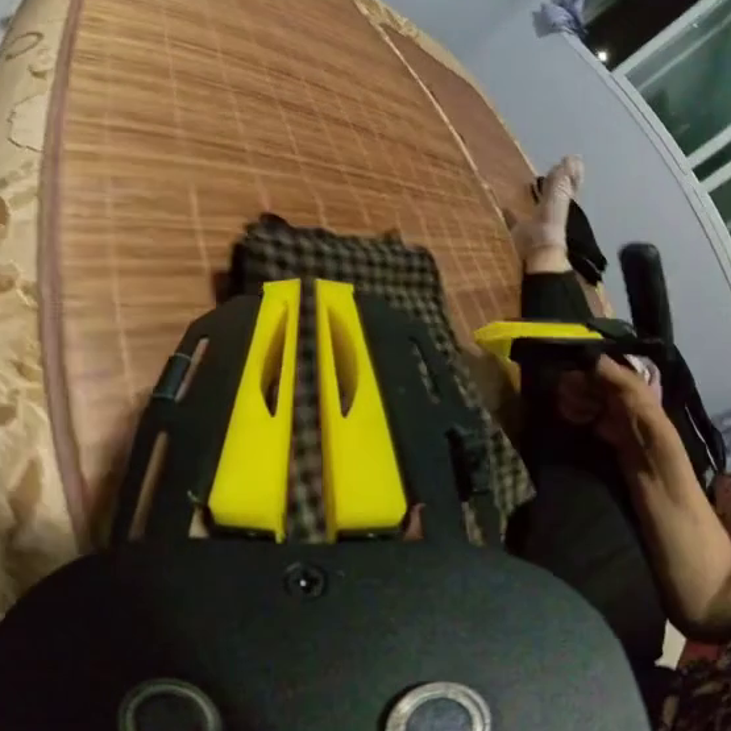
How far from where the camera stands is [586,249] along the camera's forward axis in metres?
1.14

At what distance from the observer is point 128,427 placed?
0.20 m

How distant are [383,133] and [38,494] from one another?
26.09 inches

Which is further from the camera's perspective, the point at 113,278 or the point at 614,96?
the point at 614,96

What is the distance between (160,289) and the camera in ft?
0.76

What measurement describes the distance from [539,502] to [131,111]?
64.4 centimetres

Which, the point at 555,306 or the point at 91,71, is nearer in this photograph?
the point at 91,71

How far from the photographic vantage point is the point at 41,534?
148 mm

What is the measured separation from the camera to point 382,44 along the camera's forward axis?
31.15 inches

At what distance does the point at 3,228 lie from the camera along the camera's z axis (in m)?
0.16

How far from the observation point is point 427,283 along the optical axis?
404mm

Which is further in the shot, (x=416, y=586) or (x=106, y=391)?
(x=106, y=391)

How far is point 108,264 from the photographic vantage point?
208mm

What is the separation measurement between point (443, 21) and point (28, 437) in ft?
9.34

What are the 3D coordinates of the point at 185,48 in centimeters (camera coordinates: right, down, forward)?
(-21.1, -38.2, 30.4)

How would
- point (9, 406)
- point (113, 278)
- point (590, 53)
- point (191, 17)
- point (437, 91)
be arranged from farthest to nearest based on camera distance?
point (590, 53) → point (437, 91) → point (191, 17) → point (113, 278) → point (9, 406)

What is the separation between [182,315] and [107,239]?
80 mm

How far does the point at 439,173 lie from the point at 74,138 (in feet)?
2.04

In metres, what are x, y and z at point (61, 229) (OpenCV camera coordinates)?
(-0.206, -0.085, 0.185)

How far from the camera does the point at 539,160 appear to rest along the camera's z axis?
198.7 cm

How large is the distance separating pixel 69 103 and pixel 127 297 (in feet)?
0.65

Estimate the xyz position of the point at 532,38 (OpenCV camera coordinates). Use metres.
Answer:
(1.285, -2.132, 1.789)

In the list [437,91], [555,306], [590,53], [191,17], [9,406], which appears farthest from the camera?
[590,53]
